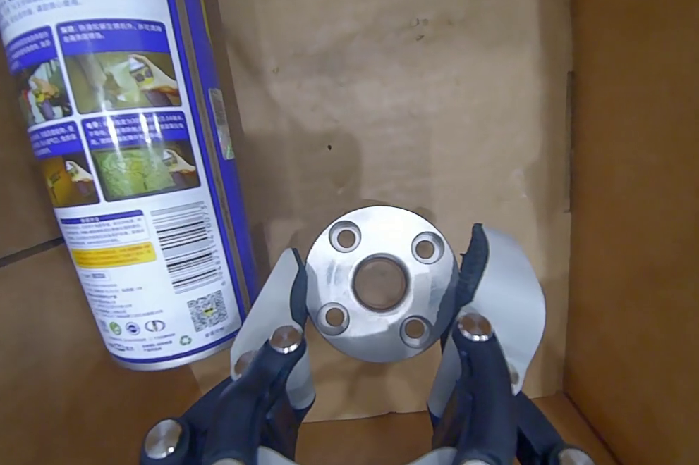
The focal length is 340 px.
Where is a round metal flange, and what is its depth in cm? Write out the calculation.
Position in the image: (382, 270)
Endpoints: (382, 206), (382, 362)
Apparent size = 362 - 206 = 156 px
Physical size ≈ 5.3 cm
Distance from the camera = focal length * physical size / apparent size = 340 * 5.3 / 156 = 11.6 cm
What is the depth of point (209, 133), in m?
0.116
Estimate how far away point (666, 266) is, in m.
0.114
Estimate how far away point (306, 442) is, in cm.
19.6
